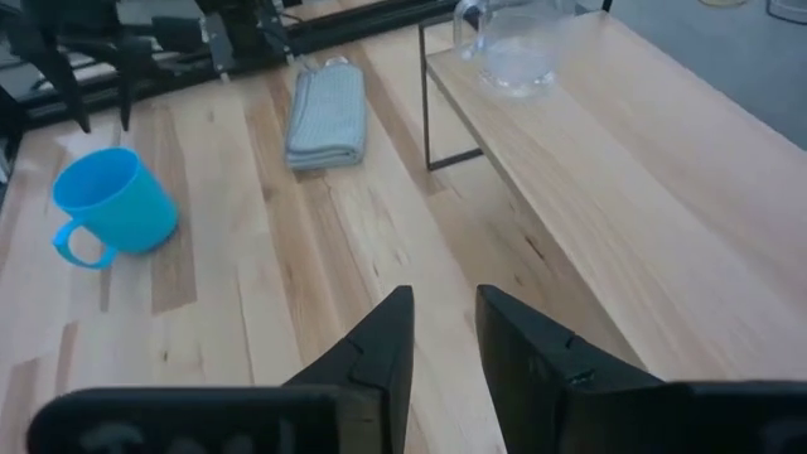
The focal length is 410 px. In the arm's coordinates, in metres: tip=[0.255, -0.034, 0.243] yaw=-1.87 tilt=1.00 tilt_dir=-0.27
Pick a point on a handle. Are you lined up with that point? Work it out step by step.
Handle: at (63, 235)
Where the gripper would land if lowered straight down: below the picture
Offset right in the picture: about -0.344 m
Offset up in the picture: about 0.174 m
Picture right, in the arm's axes = (cos(yaw), sin(yaw)) = (cos(-1.87), sin(-1.87)) = (-0.295, -0.956)
Picture up, in the arm's axes = (-sin(yaw), cos(yaw)) = (0.956, -0.295)
Move = offset right * picture right + offset up * picture up = -0.344 * (-0.295, -0.956) + 0.174 * (0.956, -0.295) = (0.268, 0.278) m
New position = tip + move = (0.255, -0.034) + (0.268, 0.278) = (0.523, 0.244) m
Distance to move = sqrt(0.268^2 + 0.278^2) = 0.386 m
Lined up (within 0.02 m)? 0.386 >= 0.02, so no
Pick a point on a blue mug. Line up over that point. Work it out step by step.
Blue mug: at (135, 226)
Where the gripper would land if lowered straight down: below the picture
Offset right in the picture: about -0.303 m
Offset up in the picture: about 0.206 m
Picture right, in the arm's axes = (cos(yaw), sin(yaw)) = (cos(-1.87), sin(-1.87)) = (-0.295, -0.956)
Picture up, in the arm's axes = (-sin(yaw), cos(yaw)) = (0.956, -0.295)
Move = offset right * picture right + offset up * picture up = -0.303 * (-0.295, -0.956) + 0.206 * (0.956, -0.295) = (0.286, 0.229) m
New position = tip + move = (0.255, -0.034) + (0.286, 0.229) = (0.541, 0.195) m
Distance to move = sqrt(0.286^2 + 0.229^2) = 0.366 m
Lined up already (within 0.02 m)? 0.366 >= 0.02, so no
